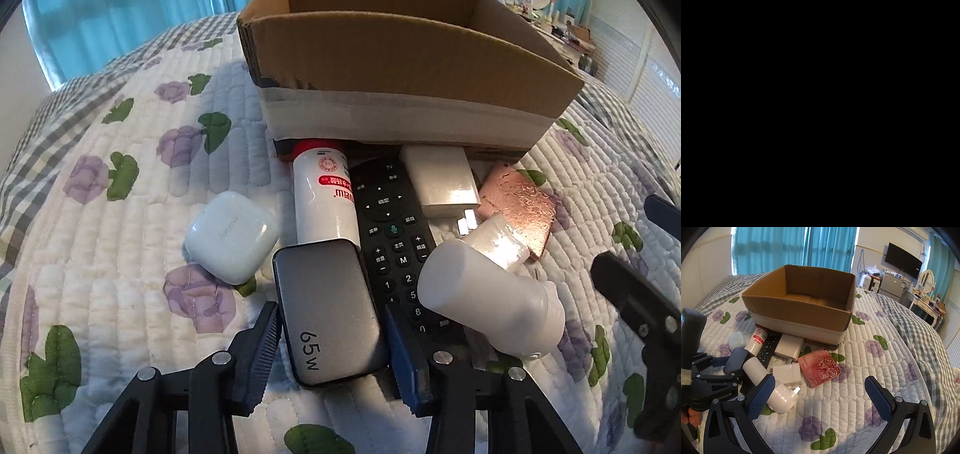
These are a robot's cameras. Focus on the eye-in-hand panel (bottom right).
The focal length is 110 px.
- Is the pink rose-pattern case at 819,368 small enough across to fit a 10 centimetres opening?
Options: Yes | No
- Yes
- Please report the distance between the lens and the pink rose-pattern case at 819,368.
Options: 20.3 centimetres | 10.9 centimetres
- 20.3 centimetres
